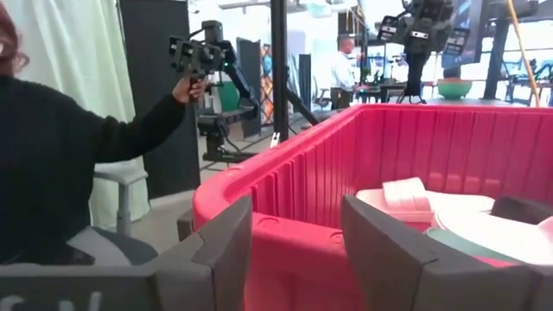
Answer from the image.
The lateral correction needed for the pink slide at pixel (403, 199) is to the right.
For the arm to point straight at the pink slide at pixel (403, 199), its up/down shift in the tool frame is 7.3 inches down.
